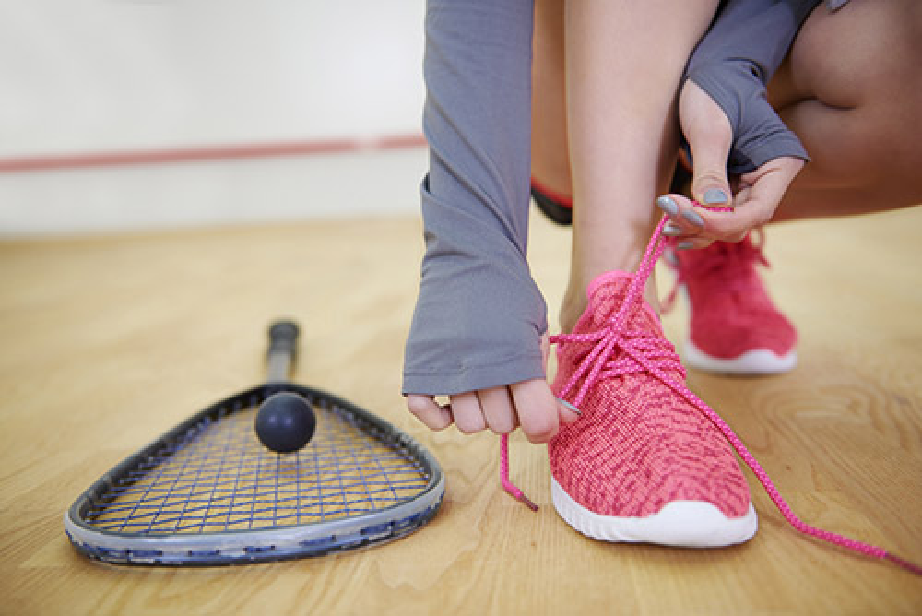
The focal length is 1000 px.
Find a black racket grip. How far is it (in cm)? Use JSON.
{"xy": [281, 349], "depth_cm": 96.2}
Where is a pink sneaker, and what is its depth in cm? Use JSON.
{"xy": [638, 436], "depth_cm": 58.3}
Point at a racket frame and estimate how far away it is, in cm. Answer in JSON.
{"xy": [257, 537], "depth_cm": 55.2}
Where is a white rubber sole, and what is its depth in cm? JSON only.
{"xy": [661, 524], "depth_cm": 54.1}
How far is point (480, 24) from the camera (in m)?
0.61
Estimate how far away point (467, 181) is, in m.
0.60
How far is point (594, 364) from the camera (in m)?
0.63
